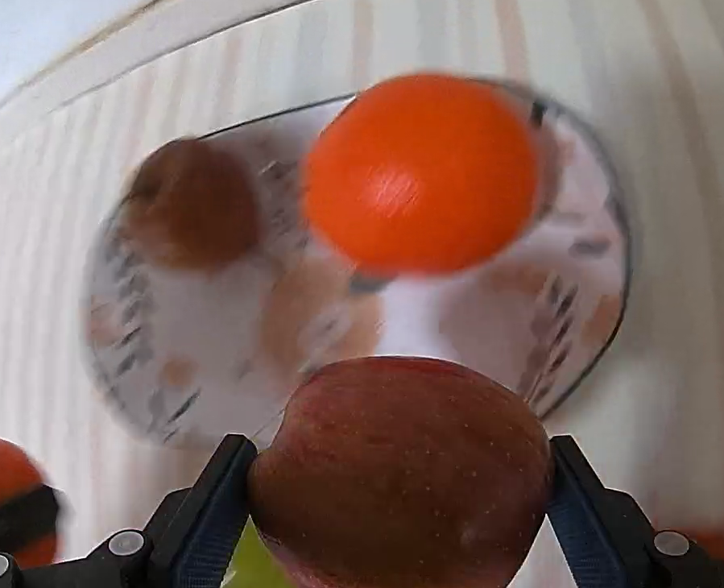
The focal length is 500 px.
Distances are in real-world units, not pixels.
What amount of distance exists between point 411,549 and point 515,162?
119 millimetres

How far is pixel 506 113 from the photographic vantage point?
15.3 centimetres

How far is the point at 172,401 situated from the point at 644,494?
222mm

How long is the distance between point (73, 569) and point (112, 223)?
23.5 centimetres

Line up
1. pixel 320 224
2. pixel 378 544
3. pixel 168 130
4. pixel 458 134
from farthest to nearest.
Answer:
pixel 168 130 → pixel 320 224 → pixel 458 134 → pixel 378 544

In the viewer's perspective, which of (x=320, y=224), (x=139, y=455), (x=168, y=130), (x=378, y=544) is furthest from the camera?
(x=168, y=130)

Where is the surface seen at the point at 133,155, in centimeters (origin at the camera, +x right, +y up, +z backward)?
(-16.1, 9.7, -31.4)

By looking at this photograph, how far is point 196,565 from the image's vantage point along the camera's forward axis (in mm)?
77

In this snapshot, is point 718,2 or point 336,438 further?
point 718,2

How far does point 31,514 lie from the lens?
0.130 meters

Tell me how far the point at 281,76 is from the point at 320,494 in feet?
0.837

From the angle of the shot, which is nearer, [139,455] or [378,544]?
[378,544]

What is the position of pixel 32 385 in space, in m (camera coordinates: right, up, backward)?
(-0.249, -0.065, -0.311)

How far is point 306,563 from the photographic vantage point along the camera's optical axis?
9.3 cm

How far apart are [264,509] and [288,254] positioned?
0.506 ft

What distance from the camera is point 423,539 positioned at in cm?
8.5

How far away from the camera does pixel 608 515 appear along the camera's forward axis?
78mm

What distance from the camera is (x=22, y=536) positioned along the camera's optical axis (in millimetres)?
122

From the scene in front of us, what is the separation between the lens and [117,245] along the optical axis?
268 millimetres

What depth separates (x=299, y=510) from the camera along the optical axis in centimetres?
9.3

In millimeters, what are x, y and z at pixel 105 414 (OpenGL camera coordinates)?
(-160, -72, -274)

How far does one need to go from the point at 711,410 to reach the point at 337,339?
163 millimetres

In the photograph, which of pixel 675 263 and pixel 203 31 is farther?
pixel 203 31
